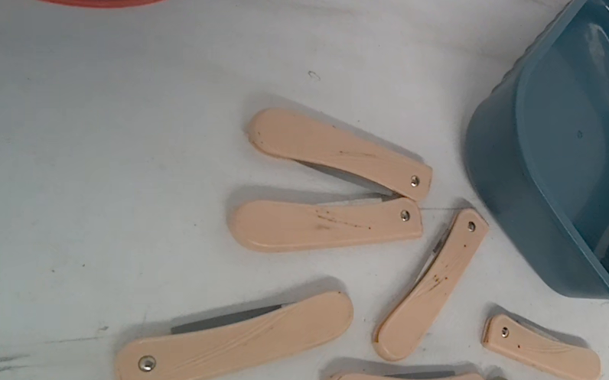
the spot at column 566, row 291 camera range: 29 cm
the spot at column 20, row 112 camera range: 24 cm
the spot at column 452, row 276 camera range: 28 cm
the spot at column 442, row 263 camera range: 28 cm
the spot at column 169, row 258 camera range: 24 cm
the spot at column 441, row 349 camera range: 28 cm
